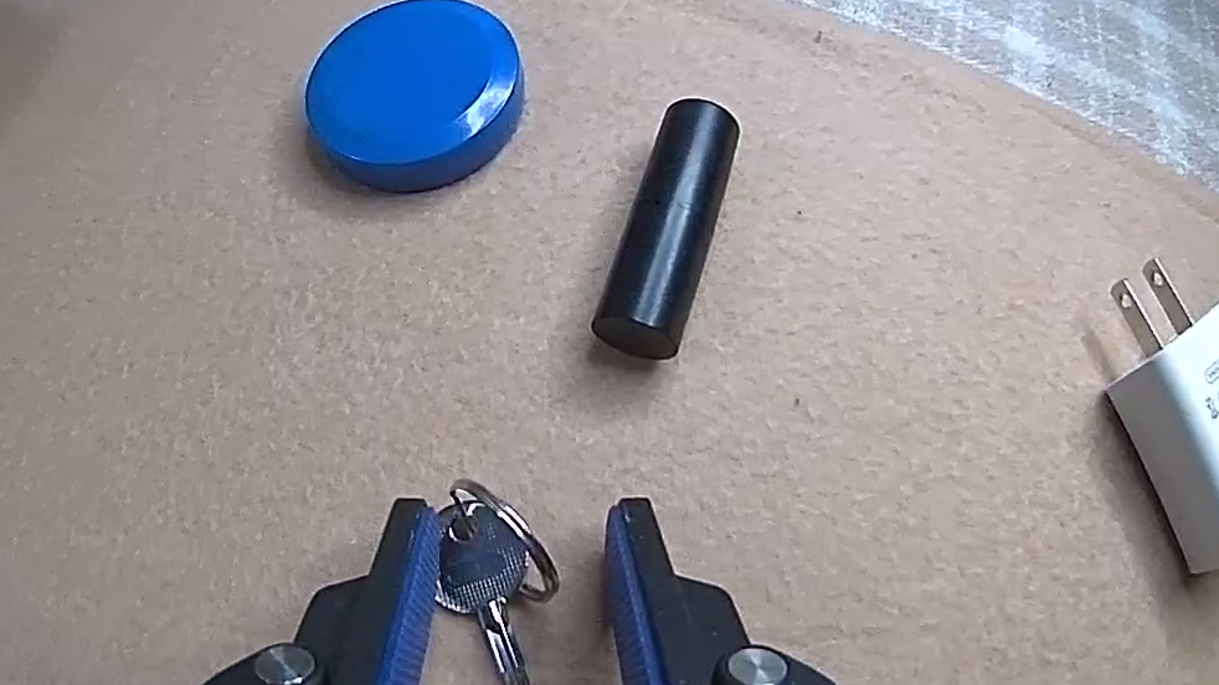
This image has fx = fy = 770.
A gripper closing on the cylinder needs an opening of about 16 millimeters.
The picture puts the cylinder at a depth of 139 millimeters.
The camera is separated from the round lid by 161 millimeters.
